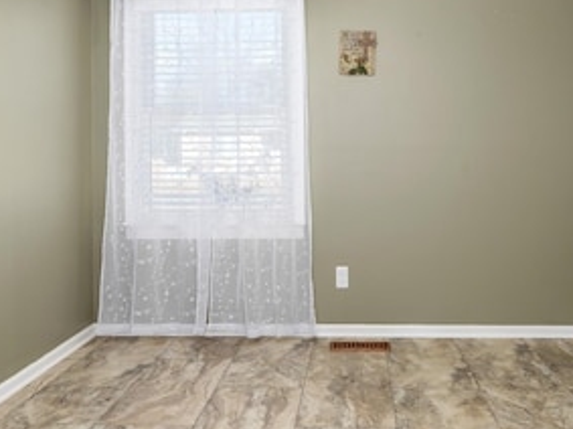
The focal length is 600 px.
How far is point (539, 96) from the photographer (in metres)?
3.56

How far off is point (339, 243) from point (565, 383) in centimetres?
148

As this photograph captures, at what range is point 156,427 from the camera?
2674 millimetres

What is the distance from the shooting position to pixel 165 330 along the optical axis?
387cm

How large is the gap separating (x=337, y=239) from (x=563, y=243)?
1.40 m

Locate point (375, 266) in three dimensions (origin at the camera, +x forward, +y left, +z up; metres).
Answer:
(3.77, -0.57, -0.31)

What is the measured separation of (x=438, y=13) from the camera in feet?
11.7

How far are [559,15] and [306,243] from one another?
6.92 ft

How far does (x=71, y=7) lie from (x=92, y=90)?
522mm

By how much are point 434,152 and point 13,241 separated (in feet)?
7.77

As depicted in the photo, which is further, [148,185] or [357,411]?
[148,185]

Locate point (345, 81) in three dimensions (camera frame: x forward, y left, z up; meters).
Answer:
(3.67, -0.38, 0.83)

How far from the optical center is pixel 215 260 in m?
3.80

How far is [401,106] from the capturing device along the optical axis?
365 cm

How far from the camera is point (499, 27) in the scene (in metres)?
3.53

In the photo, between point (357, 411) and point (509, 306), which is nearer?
point (357, 411)

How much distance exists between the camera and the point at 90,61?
12.5 ft

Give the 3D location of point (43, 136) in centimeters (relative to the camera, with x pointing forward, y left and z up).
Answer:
(331, 129, 43)

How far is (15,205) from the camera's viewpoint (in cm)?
305

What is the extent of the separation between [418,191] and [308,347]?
45.0 inches
